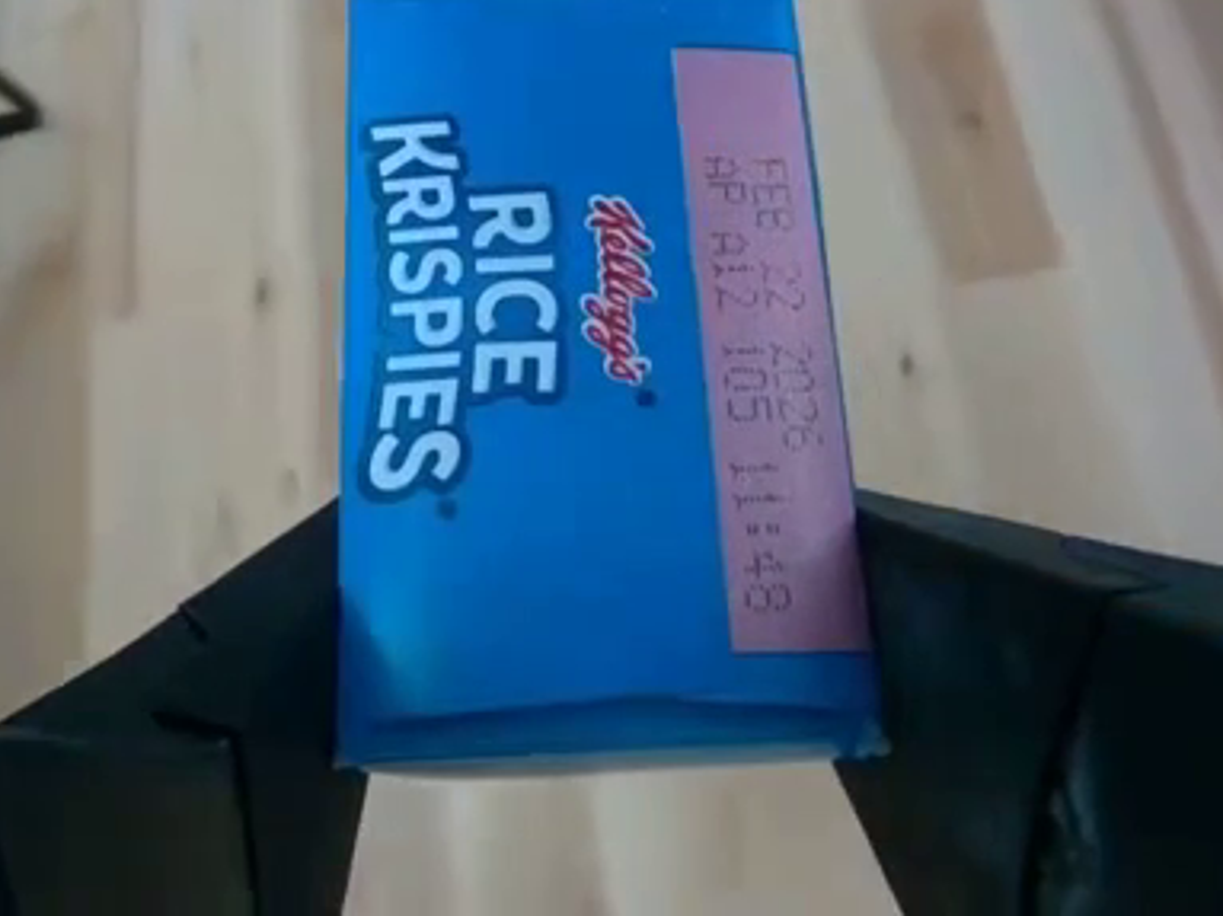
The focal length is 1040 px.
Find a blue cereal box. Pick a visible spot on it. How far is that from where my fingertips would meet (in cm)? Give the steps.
Where the fingertips would meet: at (577, 532), depth ≈ 11.0 cm
Blue cereal box: at (605, 582), depth ≈ 8.1 cm
Ahead = object depth - fingertip depth = 8.1 - 11.0 = -2.9 cm
Right of the fingertips ≈ 0.0 cm
Down from the fingertips ≈ -0.1 cm
Total distance = √(ahead² + right² + down²) = √((-2.9)² + 0.0² + (-0.1)²) = 2.9 cm
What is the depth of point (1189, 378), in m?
0.319
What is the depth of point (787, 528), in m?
0.083
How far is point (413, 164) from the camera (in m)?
0.094
